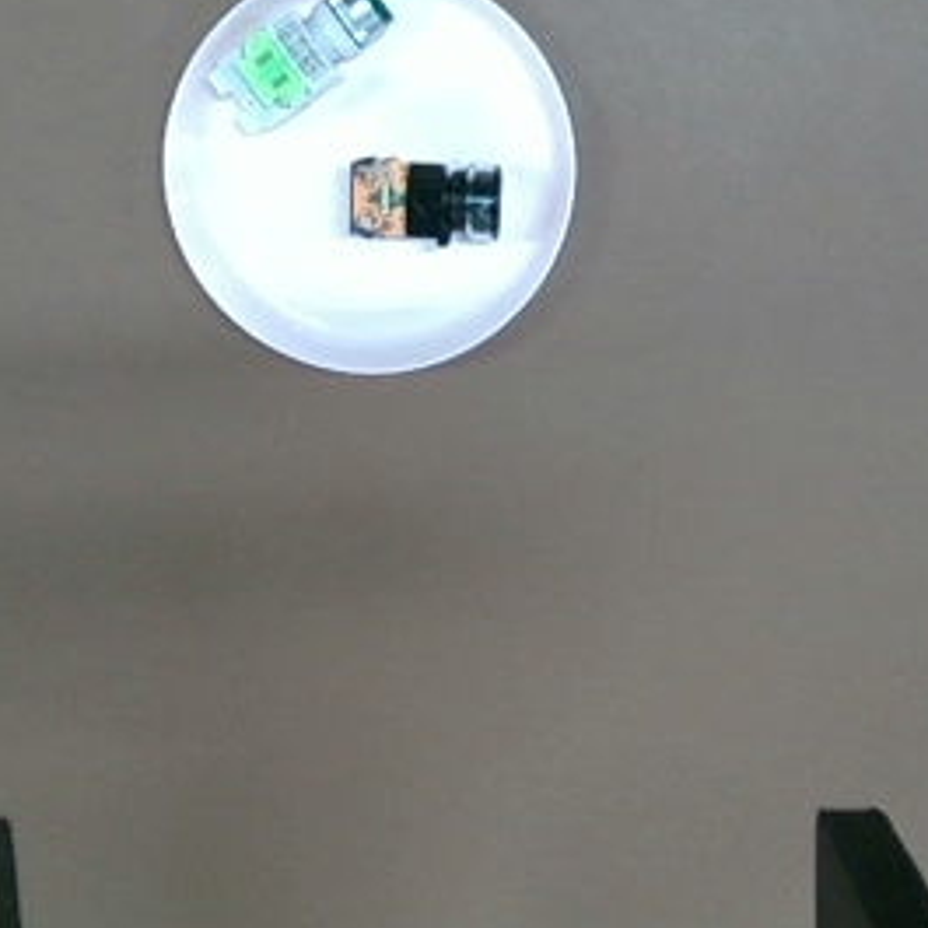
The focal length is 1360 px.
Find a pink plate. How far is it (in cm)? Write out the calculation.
Position in the image: (393, 313)
Edge pixels: (162, 168), (576, 168)
Size in pixels = 576 - 162 = 414 px
True size ≈ 18.6 cm
Distance from the camera = focal length × true size / size in pixels = 1360 × 18.6 / 414 = 61.1 cm
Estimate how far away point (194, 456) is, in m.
0.643
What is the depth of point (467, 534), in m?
0.648
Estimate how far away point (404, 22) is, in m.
0.610
